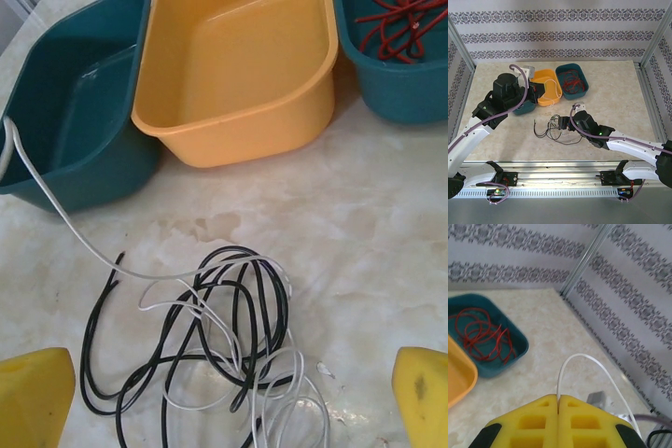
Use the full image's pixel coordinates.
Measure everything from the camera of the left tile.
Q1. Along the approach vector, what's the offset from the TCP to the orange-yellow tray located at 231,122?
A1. ~184 mm

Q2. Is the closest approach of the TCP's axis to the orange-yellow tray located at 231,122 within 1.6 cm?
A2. no

